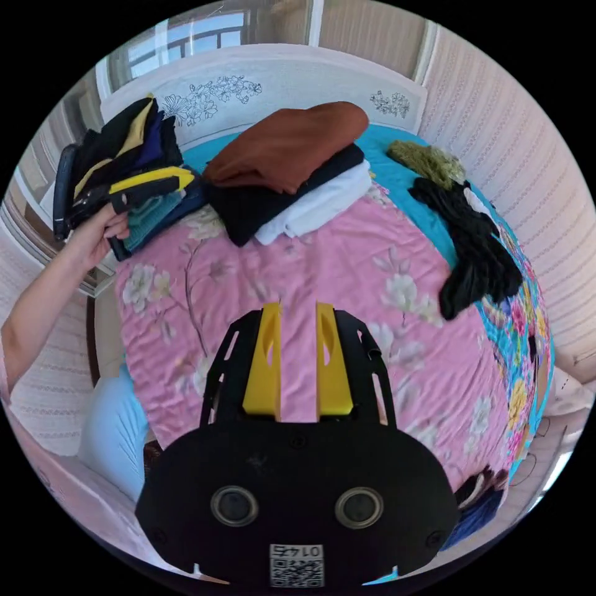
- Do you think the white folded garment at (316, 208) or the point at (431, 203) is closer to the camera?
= white folded garment at (316, 208)
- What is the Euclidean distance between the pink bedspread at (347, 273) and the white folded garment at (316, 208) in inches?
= 7.1
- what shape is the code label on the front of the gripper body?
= roughly square
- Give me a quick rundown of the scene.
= A gripper is over a bed with a pink floral cover, and folded clothes are stacked near the headboard. More dark clothes are piled at the left, where a person's hand is holding a black and yellow device. A black garment and an olive green one lie loosely on the right side.
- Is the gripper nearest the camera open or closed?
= It's open, with a gap between the yellow jaws.
